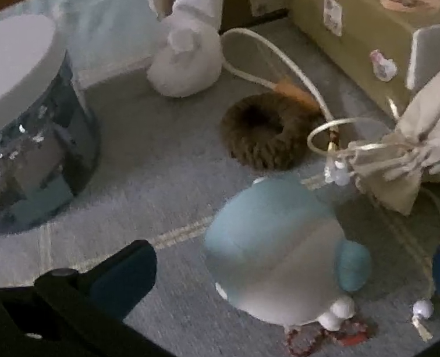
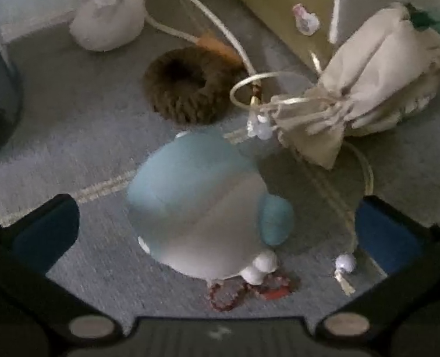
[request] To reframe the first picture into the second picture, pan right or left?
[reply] right
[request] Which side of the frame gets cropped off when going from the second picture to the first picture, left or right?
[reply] right
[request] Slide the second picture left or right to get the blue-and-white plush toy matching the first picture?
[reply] right
